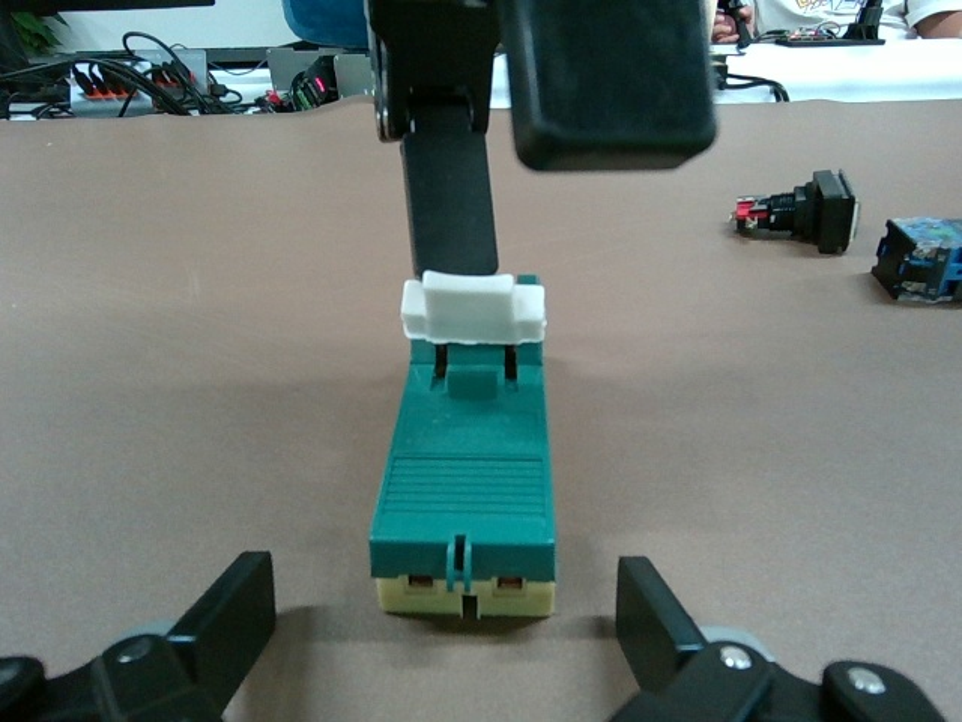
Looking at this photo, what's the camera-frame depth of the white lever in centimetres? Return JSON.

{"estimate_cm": 17.3}

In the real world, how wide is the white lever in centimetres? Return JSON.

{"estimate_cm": 2.1}

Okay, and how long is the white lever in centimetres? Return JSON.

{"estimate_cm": 4.4}

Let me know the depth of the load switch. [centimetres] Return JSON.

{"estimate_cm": 14.6}

